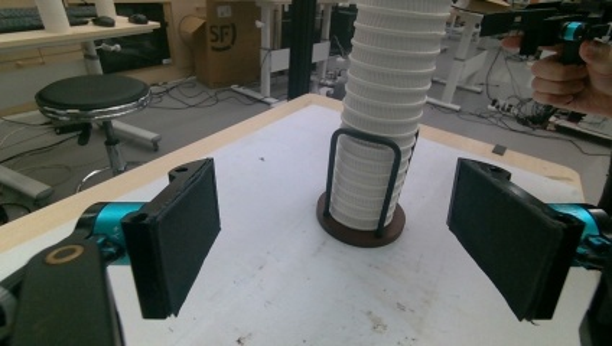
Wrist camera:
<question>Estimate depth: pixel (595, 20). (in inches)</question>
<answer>11.8 in</answer>
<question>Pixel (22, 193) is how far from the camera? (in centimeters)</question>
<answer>130.4 cm</answer>
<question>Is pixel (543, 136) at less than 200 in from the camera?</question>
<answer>yes</answer>
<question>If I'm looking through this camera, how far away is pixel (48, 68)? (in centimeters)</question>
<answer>151.2 cm</answer>
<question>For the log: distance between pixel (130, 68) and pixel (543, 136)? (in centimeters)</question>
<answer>323.3 cm</answer>
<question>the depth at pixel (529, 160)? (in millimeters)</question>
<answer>590 mm</answer>
